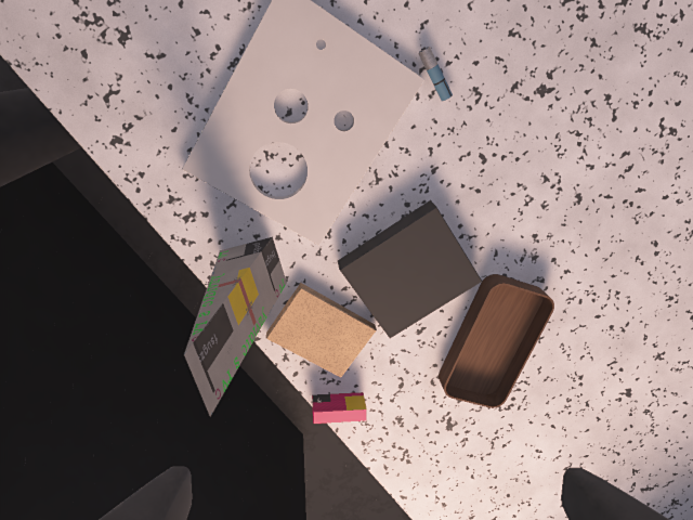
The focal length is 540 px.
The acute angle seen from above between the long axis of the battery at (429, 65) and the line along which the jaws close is 59 deg.
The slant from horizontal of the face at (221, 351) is 75 deg.
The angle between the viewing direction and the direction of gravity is 22 deg.
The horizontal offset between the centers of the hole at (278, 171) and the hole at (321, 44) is 11 cm.
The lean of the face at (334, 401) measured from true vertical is 0 deg.
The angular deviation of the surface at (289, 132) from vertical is 90 deg.
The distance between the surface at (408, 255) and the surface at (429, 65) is 16 cm.
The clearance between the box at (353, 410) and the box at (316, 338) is 3 cm.
